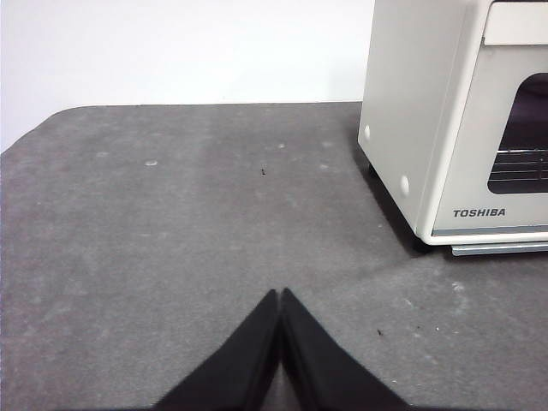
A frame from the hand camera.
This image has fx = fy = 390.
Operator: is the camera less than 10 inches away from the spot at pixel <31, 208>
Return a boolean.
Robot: false
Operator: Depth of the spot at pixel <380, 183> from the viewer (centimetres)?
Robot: About 45.5 centimetres from the camera.
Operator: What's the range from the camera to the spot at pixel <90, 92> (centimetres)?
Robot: Somewhere near 68.2 centimetres.
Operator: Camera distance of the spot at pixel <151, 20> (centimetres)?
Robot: Roughly 63.4 centimetres.
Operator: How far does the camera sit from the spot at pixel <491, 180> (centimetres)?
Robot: That's 28.9 centimetres.
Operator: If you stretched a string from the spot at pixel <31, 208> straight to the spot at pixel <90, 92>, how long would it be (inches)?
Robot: Looks like 13.7 inches.
